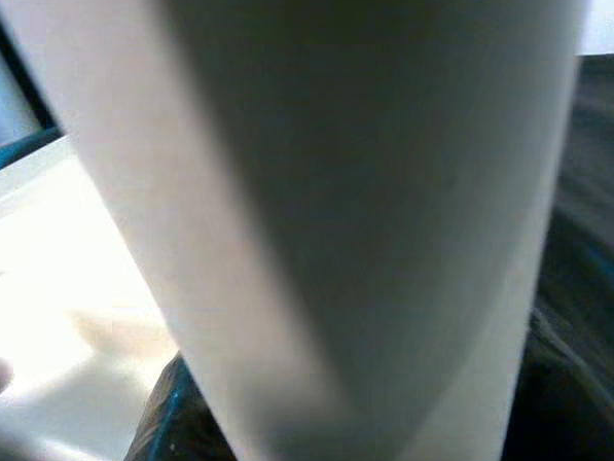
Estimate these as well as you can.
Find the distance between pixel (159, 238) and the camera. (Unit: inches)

Estimated at 2.6 in.

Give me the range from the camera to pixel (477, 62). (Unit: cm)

Its depth is about 8.0 cm.

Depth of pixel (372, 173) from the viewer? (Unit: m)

Roughly 0.049 m.

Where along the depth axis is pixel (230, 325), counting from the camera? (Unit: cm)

Roughly 6.1 cm.

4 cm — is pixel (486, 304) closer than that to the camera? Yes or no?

no

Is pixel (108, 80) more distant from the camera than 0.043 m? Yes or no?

yes

